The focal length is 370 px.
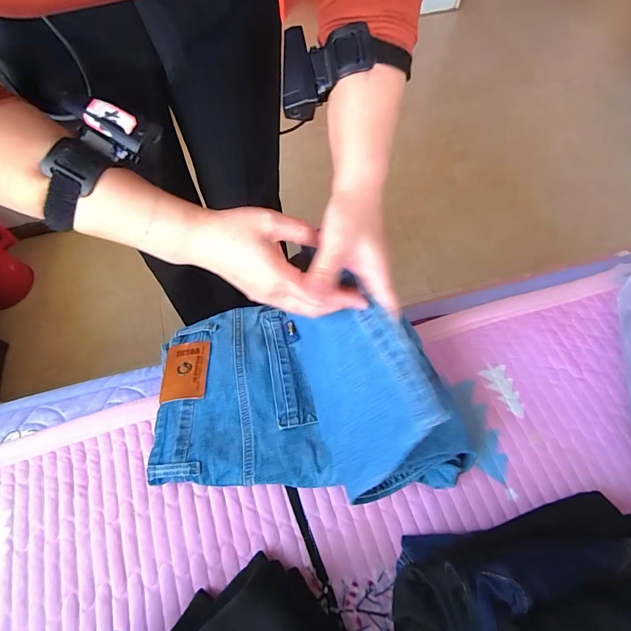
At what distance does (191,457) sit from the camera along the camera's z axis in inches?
14.59

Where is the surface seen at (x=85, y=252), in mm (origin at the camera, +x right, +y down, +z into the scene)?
(-714, -197, 1144)

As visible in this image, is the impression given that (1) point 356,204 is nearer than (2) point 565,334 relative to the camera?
Yes

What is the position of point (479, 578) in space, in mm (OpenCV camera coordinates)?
(119, 191, 268)

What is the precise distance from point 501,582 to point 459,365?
0.235 m

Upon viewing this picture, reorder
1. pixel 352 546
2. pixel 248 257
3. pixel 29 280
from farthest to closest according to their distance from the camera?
pixel 29 280 > pixel 352 546 > pixel 248 257

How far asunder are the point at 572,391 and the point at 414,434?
0.885 feet

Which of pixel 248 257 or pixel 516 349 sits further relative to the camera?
pixel 516 349

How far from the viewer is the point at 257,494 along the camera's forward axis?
386 mm

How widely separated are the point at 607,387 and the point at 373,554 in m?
0.336

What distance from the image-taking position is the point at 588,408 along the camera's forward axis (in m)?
0.427

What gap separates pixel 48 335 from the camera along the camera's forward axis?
1.027 meters

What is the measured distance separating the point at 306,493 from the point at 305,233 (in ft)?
0.877

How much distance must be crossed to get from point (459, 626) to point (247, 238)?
34.3 cm

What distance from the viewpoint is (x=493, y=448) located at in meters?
0.409

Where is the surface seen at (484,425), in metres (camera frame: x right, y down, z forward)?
(0.192, 0.125, 0.418)

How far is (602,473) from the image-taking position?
398mm

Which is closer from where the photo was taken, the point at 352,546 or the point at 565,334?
the point at 352,546

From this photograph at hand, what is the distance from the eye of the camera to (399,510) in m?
0.381

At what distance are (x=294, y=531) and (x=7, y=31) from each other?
555 mm

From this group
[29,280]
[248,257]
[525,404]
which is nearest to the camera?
[248,257]

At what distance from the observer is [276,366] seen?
1.413ft

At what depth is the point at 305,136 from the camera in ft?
4.155
